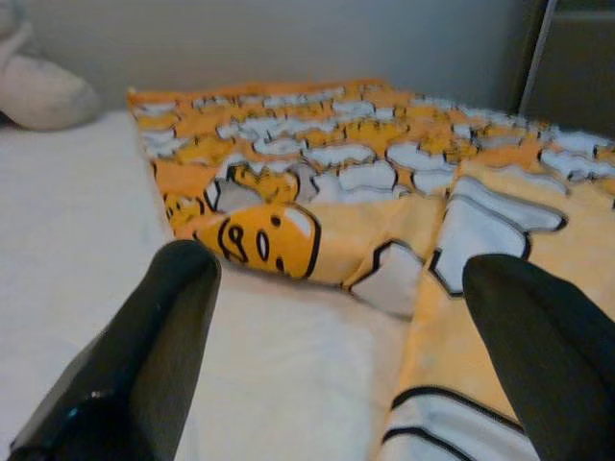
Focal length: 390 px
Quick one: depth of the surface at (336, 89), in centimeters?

113.9 cm.

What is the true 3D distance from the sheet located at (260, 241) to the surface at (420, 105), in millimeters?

742 mm.

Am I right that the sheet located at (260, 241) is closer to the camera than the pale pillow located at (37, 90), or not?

Yes.

